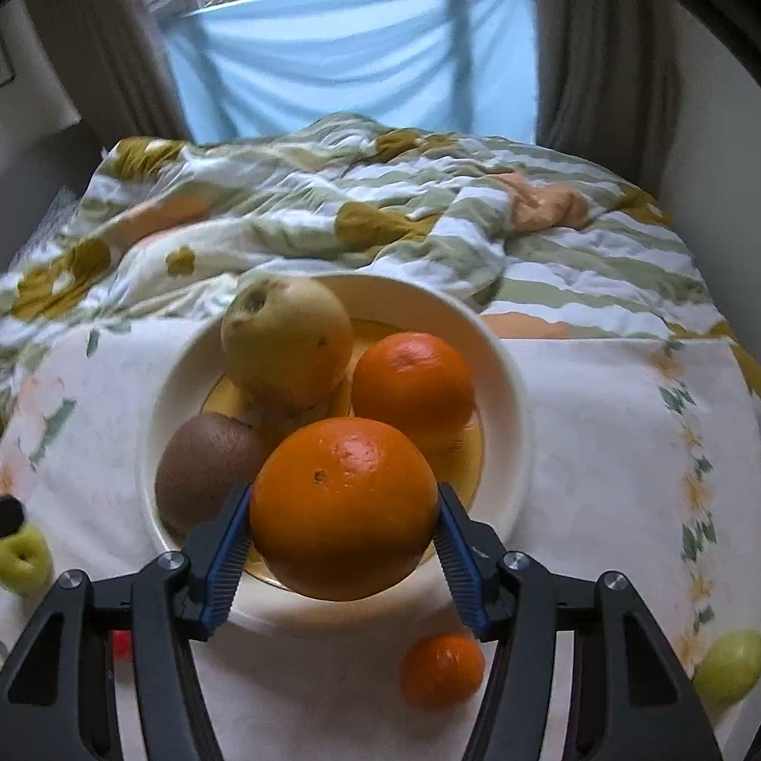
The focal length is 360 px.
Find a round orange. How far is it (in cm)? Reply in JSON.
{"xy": [342, 506], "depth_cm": 8.9}
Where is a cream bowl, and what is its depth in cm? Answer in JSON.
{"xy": [507, 375], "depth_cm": 16.3}
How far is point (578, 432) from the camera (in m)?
0.174
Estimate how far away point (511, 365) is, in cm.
16.4
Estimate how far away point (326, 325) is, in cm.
16.8
